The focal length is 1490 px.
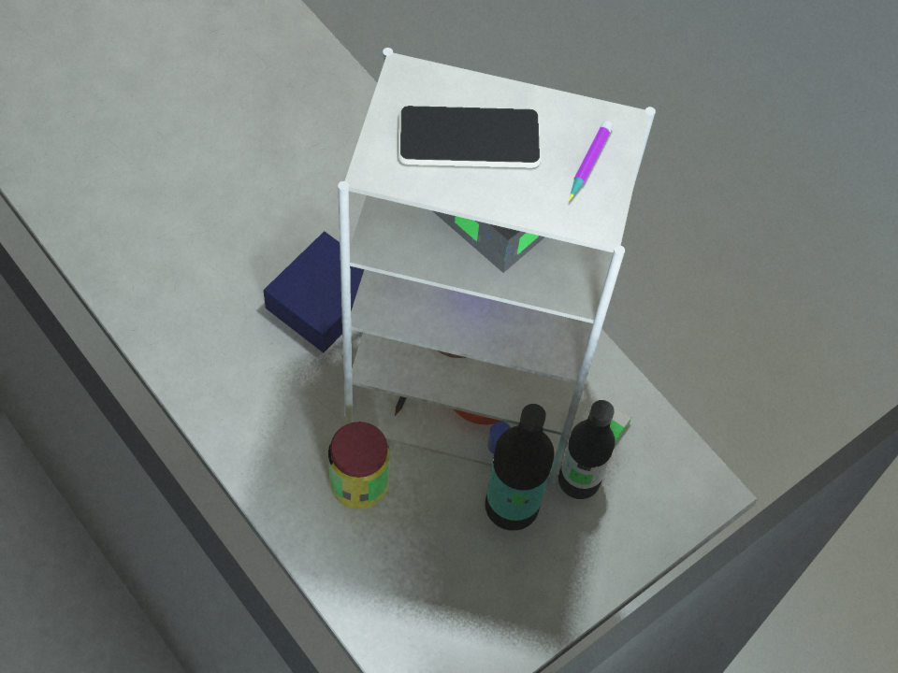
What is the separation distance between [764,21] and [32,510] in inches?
79.05

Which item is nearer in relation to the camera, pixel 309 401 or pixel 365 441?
pixel 365 441

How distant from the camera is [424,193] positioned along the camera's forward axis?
155.6cm

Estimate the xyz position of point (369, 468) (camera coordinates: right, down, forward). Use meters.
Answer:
(-0.104, 0.174, 1.952)

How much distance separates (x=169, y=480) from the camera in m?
1.52

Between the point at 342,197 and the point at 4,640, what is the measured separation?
1561mm

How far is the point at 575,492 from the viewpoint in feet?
6.77

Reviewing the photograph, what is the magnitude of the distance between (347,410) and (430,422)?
5.47 inches

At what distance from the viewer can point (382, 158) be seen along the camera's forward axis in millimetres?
1574

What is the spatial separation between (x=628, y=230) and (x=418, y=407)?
4.078 ft

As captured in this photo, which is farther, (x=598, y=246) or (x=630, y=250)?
(x=630, y=250)

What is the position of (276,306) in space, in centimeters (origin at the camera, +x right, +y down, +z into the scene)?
(-25.0, -4.4, 216.0)

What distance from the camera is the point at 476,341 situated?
1.83 metres

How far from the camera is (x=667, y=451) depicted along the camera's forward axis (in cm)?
212.3

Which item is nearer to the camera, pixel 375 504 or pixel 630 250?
pixel 375 504

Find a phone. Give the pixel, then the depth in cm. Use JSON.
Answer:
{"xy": [470, 136], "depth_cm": 158.2}

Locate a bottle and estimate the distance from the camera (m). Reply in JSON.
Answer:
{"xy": [588, 452], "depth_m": 1.952}

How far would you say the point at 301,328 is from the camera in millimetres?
2156

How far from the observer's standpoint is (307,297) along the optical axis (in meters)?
2.15
